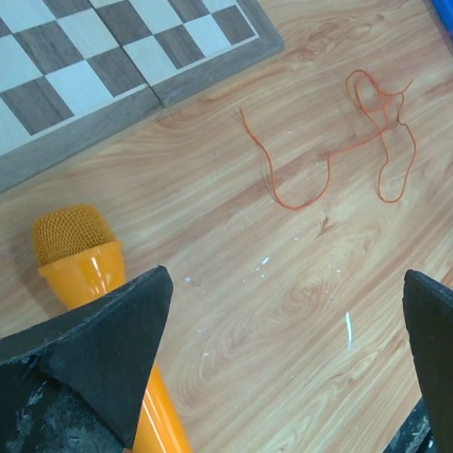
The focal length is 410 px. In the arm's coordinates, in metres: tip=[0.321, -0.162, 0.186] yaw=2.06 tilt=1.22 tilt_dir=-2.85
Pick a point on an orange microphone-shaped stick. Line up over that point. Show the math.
Orange microphone-shaped stick: pixel (76, 244)
Where the gripper would land: (166, 311)
Gap right in the image ≈ -0.067 m
Gap up in the image ≈ 0.032 m
Image right, in the arm's axes = (cos(yaw), sin(yaw)) = (cos(2.06), sin(2.06)) = (-0.470, 0.883)
Image up, in the arm's axes = (-sin(yaw), cos(yaw)) = (-0.883, -0.470)
Move = gap right × image right + gap up × image up = -0.067 × (-0.470, 0.883) + 0.032 × (-0.883, -0.470) = (0.003, -0.074) m
Target = tip + move = (0.321, -0.162) + (0.003, -0.074) = (0.324, -0.236) m
Length of the move = √(0.003² + (-0.074)²) = 0.074 m
Lined up to begin with (within 0.02 m)? 0.074 ≥ 0.02, so no
